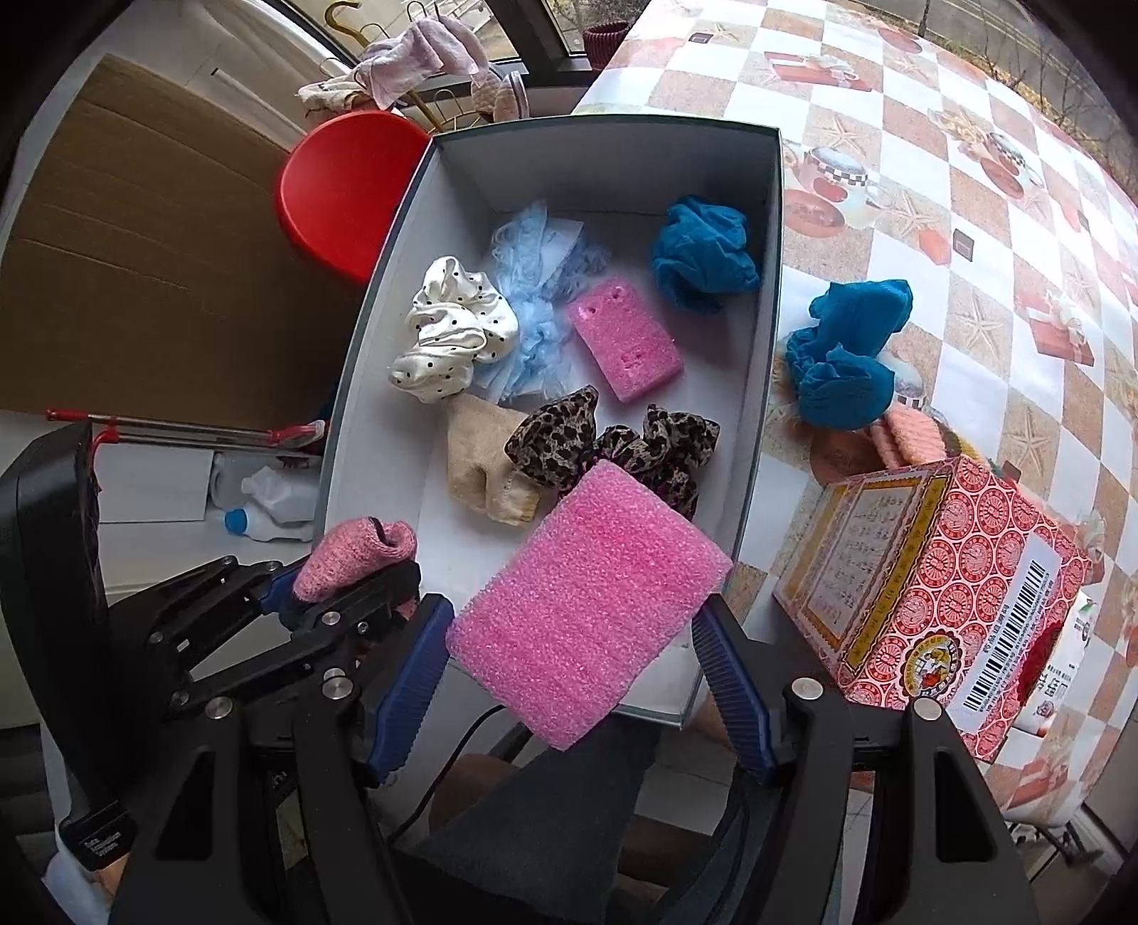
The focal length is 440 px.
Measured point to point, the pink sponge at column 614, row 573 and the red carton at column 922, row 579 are 0.086 m apart.
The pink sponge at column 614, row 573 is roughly 0.045 m across.
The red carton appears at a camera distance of 0.089 m.
